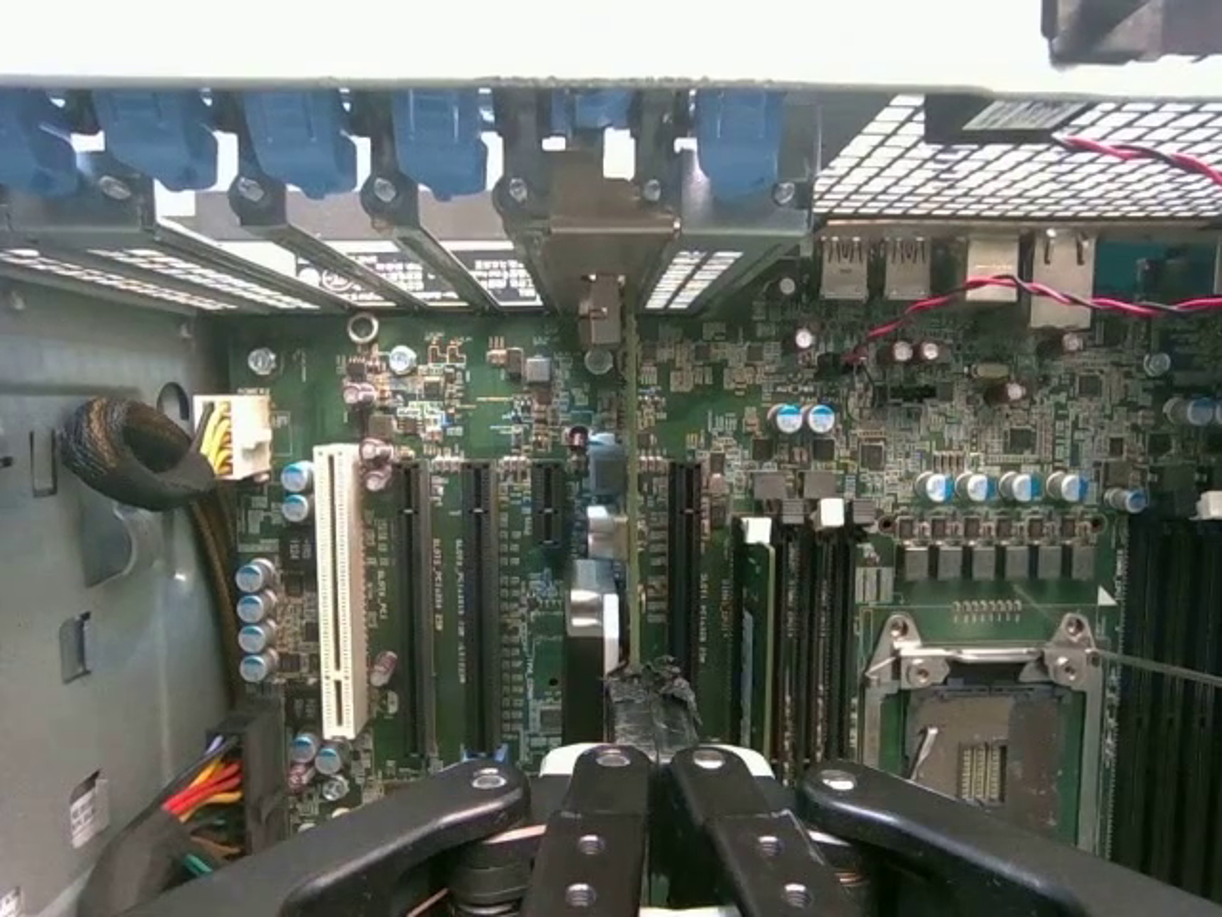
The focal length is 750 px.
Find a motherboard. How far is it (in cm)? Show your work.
Location: (863, 535)
Edges: (239, 534), (1122, 562)
Size in the image = √((1122 - 239)² + (562 - 534)²) = 883 px
Physical size ≈ 27.3 cm
Distance = focal length × physical size / size in the image = 750 × 27.3 / 883 = 23.2 cm
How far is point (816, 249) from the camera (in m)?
0.210
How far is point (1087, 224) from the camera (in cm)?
19.0
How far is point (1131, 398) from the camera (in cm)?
22.9
